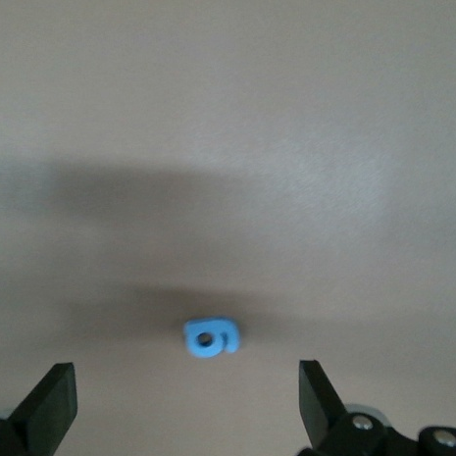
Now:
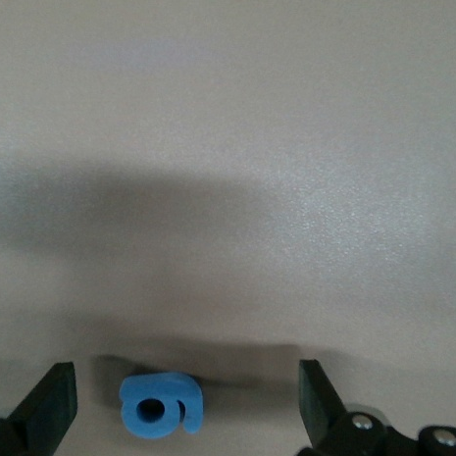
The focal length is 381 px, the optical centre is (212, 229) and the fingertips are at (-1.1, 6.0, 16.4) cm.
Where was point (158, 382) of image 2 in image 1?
[208, 322]
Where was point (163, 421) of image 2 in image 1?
[212, 346]
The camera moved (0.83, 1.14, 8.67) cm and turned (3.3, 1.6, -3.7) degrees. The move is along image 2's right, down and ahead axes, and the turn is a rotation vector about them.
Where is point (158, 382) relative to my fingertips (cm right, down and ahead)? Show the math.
Same point in image 1: (208, 322)
Lens distortion: small
With the camera's turn undone = (208, 322) rotated by (-3.3, -1.6, 3.7) degrees = (190, 345)
Parallax in y = 345 - 382 = -37 px
Pixels from centre = 345 - 229 = 116 px
Depth = (focal length * move down - pixels from centre * move ahead) / parallax = (381 * 1.14 - 116 * 8.67) / (-37) = (434.34 - 1005.72) / (-37) = -571.38 / (-37) = 15.4 cm
Right of the camera = (x - centre x) * depth / focal length = (158 - 212) * 15.4 / 381 = -2.2 cm
Down from the camera = (y - centre y) * depth / focal length = (382 - 229) * 15.4 / 381 = 6.2 cm
Offset = (right, down, depth) - fingertips = (-2.2, 6.2, 15.4) - (-1.1, 6.0, 16.4) = (-1.1, 0.2, -1.0) cm
Is that point where the fingertips would close? yes
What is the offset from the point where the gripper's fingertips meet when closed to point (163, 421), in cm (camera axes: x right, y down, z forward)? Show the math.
Same point in image 1: (212, 346)
Lens distortion: small
With the camera's turn undone = (212, 346) rotated by (-3.3, -1.6, 3.7) degrees = (193, 370)
Parallax in y = 370 - 421 = -51 px
Pixels from centre = 370 - 229 = 141 px
Depth = (focal length * move down - pixels from centre * move ahead) / parallax = (381 * 1.14 - 141 * 8.67) / (-51) = (434.34 - 1222.47) / (-51) = -788.13 / (-51) = 15.5 cm
Right of the camera = (x - centre x) * depth / focal length = (163 - 212) * 15.5 / 381 = -2.0 cm
Down from the camera = (y - centre y) * depth / focal length = (421 - 229) * 15.5 / 381 = 7.8 cm
Offset = (right, down, depth) - fingertips = (-2.0, 7.8, 15.5) - (-1.1, 6.0, 16.4) = (-0.9, 1.8, -0.9) cm
Is that point where the fingertips would close? maybe
